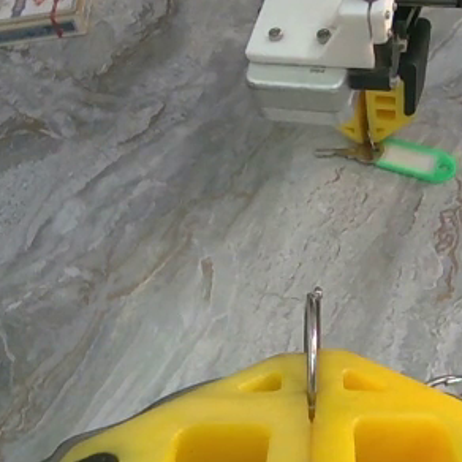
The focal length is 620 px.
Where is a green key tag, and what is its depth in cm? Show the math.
Position in the image: (408, 159)
Endpoints: (382, 153), (455, 171)
Apparent span = sqrt((455 - 382)^2 + (171 - 153)^2) = 75 px
True span: about 4.0 cm
Distance = focal length * true span / apparent span = 620 * 4.0 / 75 = 33.1 cm
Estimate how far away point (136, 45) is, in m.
0.436
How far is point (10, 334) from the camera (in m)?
0.297
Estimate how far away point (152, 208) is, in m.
0.340
